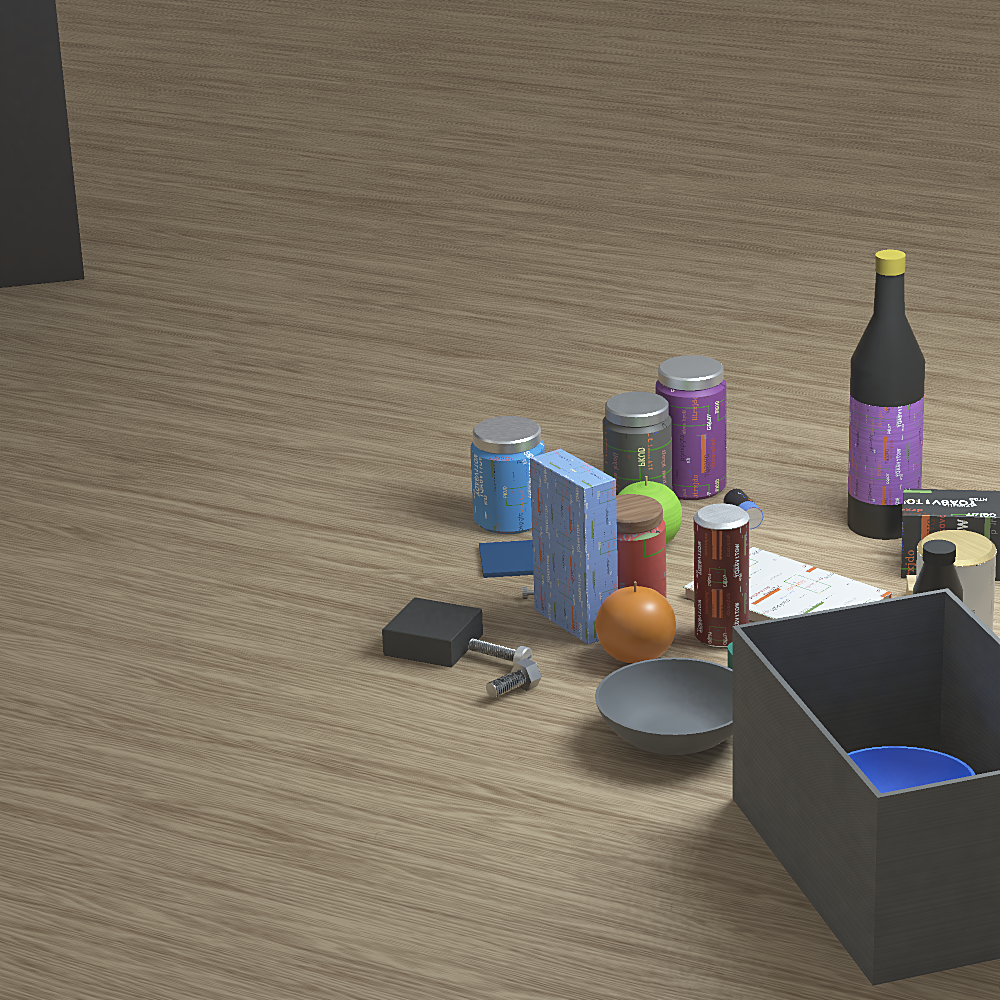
Q1. The bolt @ (x=500, y=651) — depth in meters? Leave out the unit.
A1. 2.64

Q2. The jar @ (x=504, y=472) to the bolt @ (x=500, y=651), how far in meters? Leave out the unit.
A2. 0.29

Q3. What distance separates the bottle @ (x=885, y=409) from the camera in meters? Leave out the unit.
A3. 2.80

